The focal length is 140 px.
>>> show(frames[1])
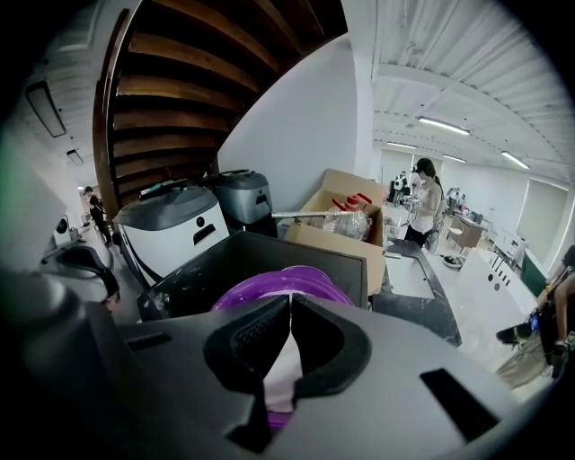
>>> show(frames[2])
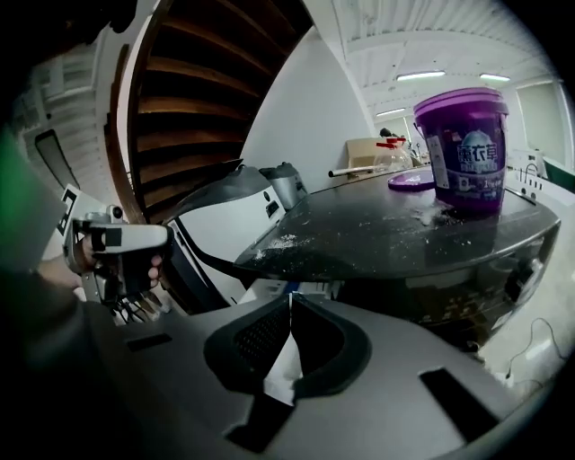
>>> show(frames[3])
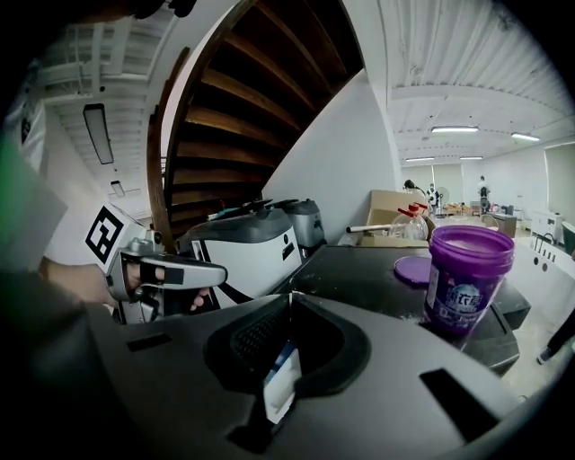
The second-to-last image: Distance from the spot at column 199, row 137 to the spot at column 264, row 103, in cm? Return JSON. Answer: {"value_cm": 82}
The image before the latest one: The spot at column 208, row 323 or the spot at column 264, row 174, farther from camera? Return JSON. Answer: {"value": "spot at column 264, row 174"}
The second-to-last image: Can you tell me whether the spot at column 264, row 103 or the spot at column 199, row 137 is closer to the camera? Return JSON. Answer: {"value": "spot at column 199, row 137"}
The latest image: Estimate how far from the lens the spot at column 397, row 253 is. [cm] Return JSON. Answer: {"value_cm": 47}
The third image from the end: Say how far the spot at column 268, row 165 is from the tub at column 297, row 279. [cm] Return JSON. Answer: {"value_cm": 148}
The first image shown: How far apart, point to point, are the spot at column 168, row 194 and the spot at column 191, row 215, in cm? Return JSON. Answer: {"value_cm": 14}
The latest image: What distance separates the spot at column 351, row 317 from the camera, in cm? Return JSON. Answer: {"value_cm": 7}
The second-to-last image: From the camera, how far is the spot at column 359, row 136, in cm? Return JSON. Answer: {"value_cm": 113}
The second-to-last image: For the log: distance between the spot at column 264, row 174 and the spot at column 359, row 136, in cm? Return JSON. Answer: {"value_cm": 103}
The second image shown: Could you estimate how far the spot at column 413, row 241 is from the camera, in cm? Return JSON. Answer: {"value_cm": 13}
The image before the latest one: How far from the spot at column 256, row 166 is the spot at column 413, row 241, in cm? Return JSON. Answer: {"value_cm": 184}
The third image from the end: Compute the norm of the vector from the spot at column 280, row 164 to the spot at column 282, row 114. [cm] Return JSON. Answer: {"value_cm": 51}
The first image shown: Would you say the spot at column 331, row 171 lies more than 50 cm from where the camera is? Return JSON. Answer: {"value": true}
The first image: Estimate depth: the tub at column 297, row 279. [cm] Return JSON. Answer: {"value_cm": 18}
